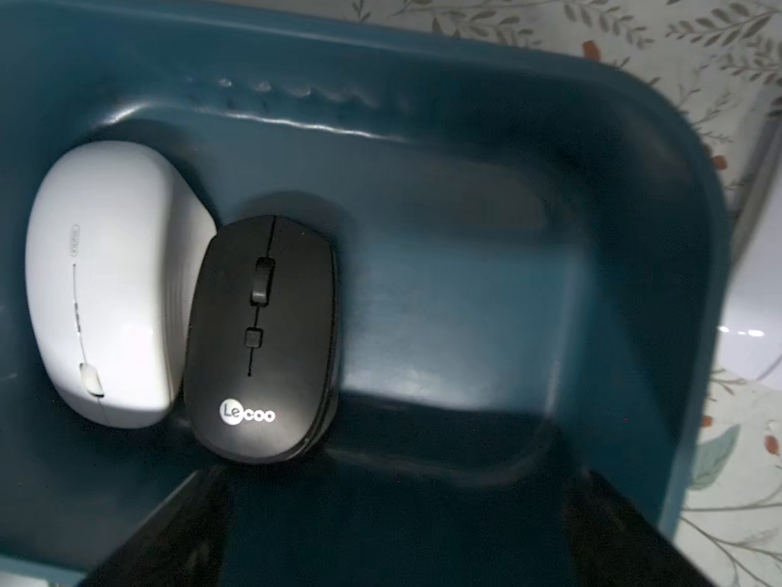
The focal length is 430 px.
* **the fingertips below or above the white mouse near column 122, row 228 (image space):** Below
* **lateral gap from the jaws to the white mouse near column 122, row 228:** Left by 10 cm
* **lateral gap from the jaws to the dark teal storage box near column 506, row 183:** Right by 4 cm
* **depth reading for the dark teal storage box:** 17 cm
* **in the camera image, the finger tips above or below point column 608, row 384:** Below
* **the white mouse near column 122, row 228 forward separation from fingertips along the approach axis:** 8 cm
